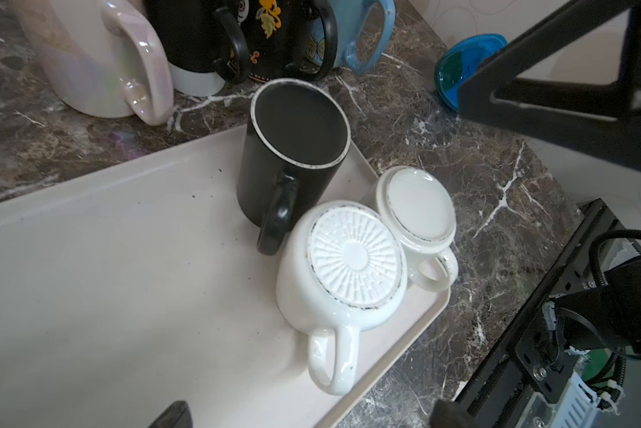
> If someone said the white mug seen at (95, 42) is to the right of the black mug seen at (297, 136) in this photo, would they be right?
no
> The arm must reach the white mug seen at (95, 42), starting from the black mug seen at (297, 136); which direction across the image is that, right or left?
left
